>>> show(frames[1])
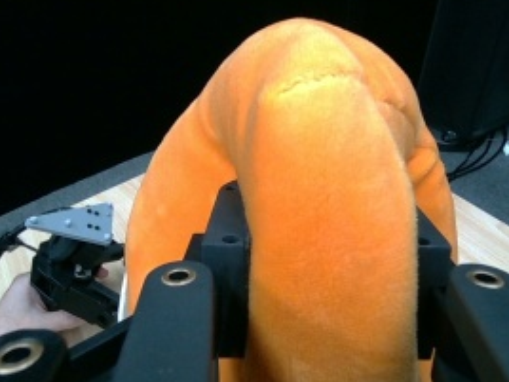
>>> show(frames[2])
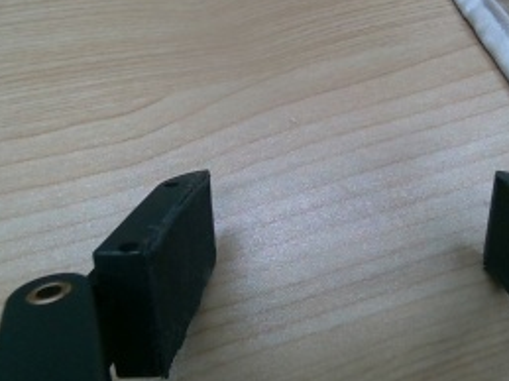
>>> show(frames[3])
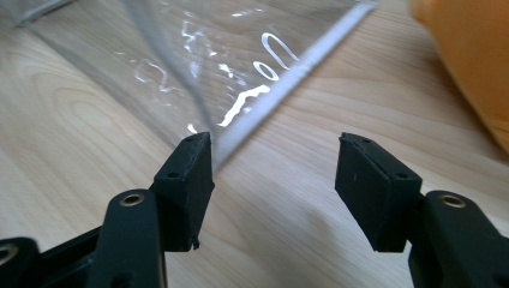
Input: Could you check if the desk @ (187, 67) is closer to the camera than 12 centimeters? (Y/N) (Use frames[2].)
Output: N
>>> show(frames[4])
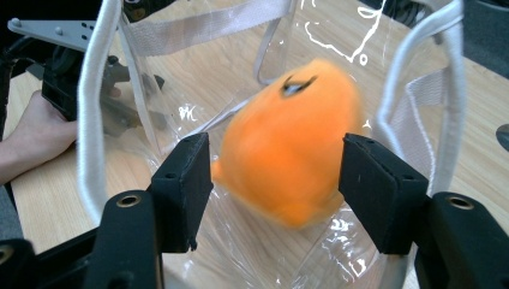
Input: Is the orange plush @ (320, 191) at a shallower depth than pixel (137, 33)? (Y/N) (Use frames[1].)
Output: Y
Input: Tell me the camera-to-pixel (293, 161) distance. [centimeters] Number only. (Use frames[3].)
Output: 13.8
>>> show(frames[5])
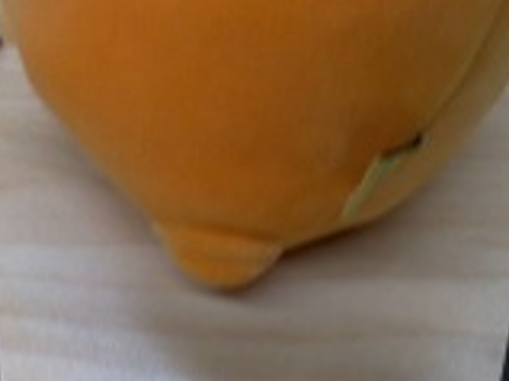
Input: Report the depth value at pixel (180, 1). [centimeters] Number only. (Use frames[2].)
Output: 18.4
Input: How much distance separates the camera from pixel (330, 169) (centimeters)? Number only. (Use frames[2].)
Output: 14.8
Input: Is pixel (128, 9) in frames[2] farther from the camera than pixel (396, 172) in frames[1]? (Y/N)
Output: Y
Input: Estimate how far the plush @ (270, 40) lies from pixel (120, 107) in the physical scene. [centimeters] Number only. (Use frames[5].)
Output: 3.4
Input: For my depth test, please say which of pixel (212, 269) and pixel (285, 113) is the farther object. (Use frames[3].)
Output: pixel (285, 113)
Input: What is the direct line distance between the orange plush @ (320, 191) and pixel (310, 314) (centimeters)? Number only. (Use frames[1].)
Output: 2.1
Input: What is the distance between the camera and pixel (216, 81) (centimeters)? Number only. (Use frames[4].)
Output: 38.5
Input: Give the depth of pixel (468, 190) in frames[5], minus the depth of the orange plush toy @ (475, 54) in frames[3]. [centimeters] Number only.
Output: 5.8
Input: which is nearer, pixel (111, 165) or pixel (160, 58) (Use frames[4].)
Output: pixel (111, 165)
